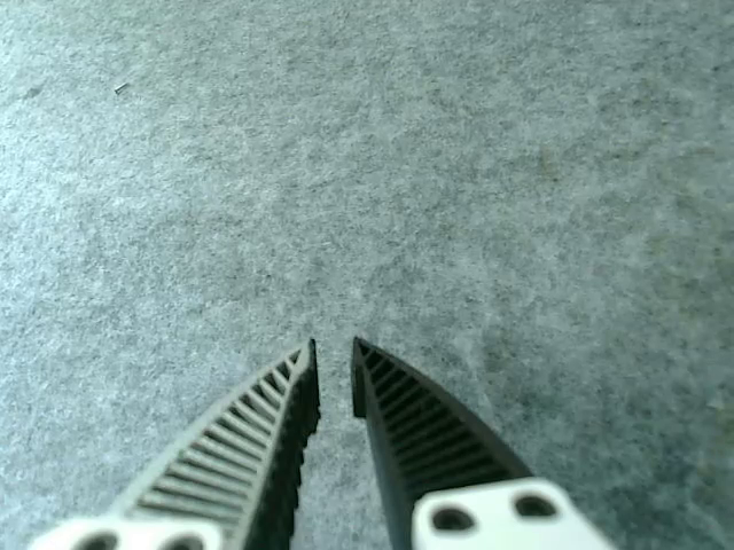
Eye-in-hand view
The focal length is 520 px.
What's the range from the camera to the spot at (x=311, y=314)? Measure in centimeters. 18.5 centimeters
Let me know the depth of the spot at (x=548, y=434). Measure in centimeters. 15.0 centimeters
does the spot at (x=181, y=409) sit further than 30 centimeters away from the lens No
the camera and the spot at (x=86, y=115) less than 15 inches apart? Yes
